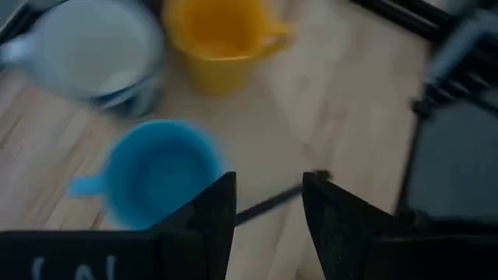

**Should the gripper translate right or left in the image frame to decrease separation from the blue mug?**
Left.

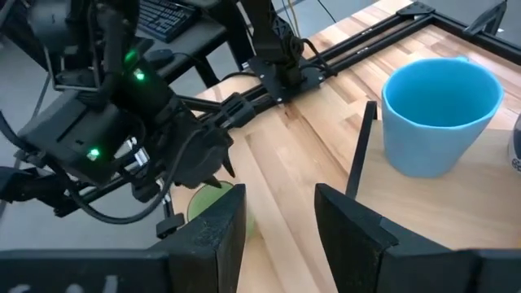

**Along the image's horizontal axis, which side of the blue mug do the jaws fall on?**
Left.

